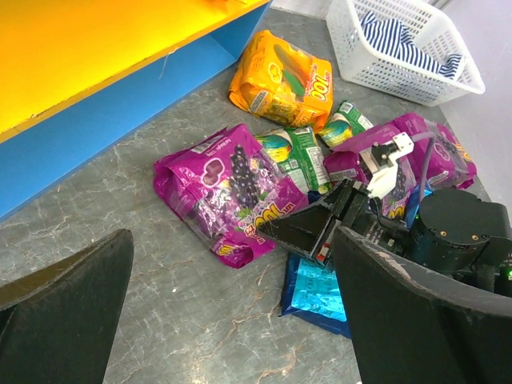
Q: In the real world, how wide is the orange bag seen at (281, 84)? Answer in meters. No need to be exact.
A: 0.16 meters
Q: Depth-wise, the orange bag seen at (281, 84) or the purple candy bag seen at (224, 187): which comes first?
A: The purple candy bag
